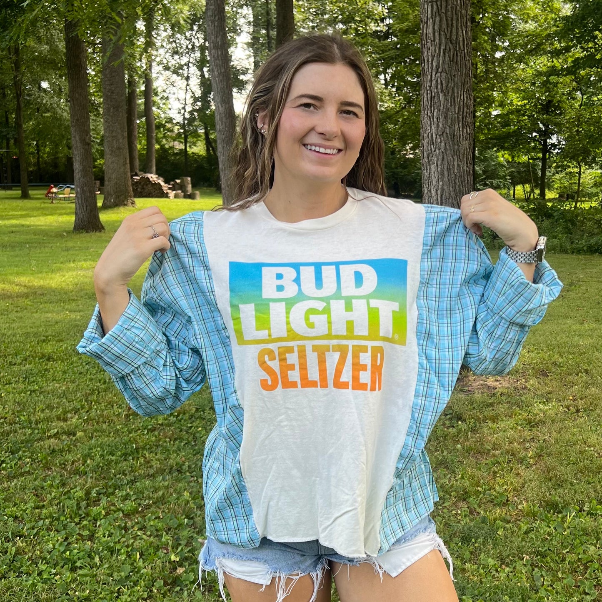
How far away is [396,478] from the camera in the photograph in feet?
6.17

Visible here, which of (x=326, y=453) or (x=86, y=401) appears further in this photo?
(x=86, y=401)

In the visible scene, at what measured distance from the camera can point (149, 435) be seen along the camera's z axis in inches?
212

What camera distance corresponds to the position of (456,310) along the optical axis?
199 centimetres

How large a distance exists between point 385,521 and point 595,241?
47.8ft

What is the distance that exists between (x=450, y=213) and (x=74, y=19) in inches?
276

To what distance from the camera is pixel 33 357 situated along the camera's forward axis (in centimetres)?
736

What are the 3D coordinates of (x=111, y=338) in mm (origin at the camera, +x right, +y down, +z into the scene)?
(-526, 103, 1815)

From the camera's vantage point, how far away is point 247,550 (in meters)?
1.88

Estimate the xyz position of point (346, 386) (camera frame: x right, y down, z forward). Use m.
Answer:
(0.12, 0.23, 1.78)

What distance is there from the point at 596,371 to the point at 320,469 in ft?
17.7

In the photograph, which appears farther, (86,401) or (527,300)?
(86,401)

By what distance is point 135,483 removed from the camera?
15.1ft

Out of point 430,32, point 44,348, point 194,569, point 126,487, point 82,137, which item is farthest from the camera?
point 82,137

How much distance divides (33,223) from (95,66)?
23.1 feet

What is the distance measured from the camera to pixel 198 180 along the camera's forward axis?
141 feet

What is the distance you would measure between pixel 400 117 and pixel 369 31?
8.38 feet

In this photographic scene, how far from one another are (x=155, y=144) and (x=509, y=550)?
4385 cm

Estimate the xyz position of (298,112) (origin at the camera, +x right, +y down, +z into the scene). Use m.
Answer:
(-0.01, -0.54, 1.89)

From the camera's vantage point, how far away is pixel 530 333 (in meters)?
7.95

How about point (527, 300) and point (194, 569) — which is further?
point (194, 569)

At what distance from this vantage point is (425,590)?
1772mm

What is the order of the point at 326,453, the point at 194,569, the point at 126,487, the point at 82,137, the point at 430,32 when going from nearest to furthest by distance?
the point at 326,453, the point at 194,569, the point at 126,487, the point at 430,32, the point at 82,137
